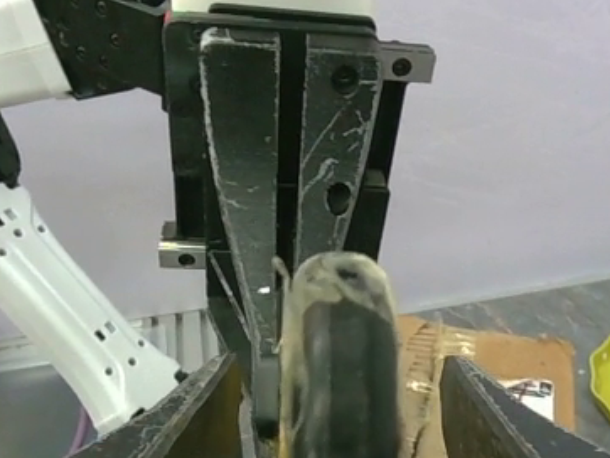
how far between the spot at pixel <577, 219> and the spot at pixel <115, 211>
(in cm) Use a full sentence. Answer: A string stretched from the spot at pixel <577, 219> to the spot at pixel <115, 211> would measure 59.4 cm.
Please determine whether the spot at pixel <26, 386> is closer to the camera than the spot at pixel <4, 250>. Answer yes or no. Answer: no
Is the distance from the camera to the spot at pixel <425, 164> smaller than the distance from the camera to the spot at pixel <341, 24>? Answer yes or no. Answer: no
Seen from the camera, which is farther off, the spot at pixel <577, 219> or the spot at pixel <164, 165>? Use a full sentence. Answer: Comparing the spot at pixel <164, 165> and the spot at pixel <577, 219>, the more distant object is the spot at pixel <577, 219>.
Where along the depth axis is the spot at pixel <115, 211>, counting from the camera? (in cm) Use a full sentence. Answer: The distance between the camera and the spot at pixel <115, 211> comes out to 76.2 cm.
